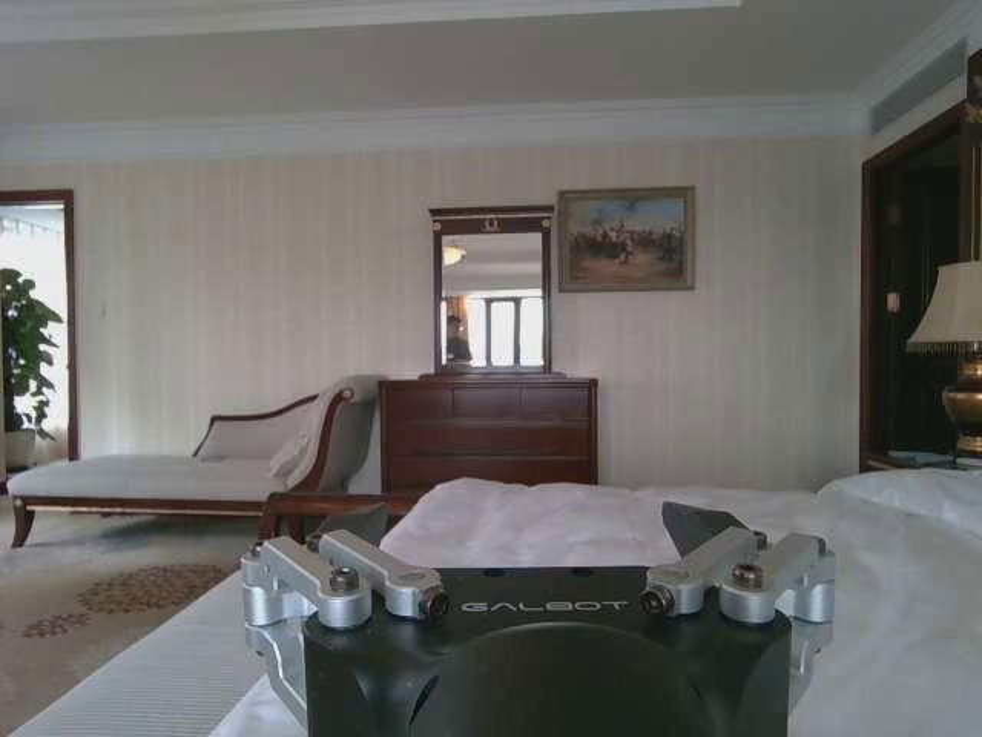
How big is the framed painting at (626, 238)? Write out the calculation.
Actual size: about 79.7 cm
Edge pixels: (557, 240), (694, 238)
Size in pixels = sqrt((694 - 557)^2 + (240 - 238)^2) = 137 px
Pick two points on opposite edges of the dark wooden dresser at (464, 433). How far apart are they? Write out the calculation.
Actual size: about 112.0 cm
Edge pixels: (382, 435), (595, 432)
Size in pixels = sqrt((595 - 382)^2 + (435 - 432)^2) = 213 px
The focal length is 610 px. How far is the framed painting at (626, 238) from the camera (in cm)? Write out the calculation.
Distance from the camera = focal length * actual size / size in pixels = 610 * 79.7 / 137 = 354.9 cm
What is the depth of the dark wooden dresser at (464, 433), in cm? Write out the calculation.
Distance from the camera = focal length * actual size / size in pixels = 610 * 112.0 / 213 = 320.8 cm
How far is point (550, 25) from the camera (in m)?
2.709
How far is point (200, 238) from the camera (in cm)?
375.2
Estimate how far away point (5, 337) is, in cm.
421.9
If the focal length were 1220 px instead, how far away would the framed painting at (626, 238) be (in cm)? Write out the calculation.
Distance from the camera = focal length * actual size / size in pixels = 1220 * 79.7 / 137 = 709.7 cm
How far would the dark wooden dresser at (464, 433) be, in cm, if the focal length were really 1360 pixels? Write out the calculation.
Distance from the camera = focal length * actual size / size in pixels = 1360 * 112.0 / 213 = 715.1 cm
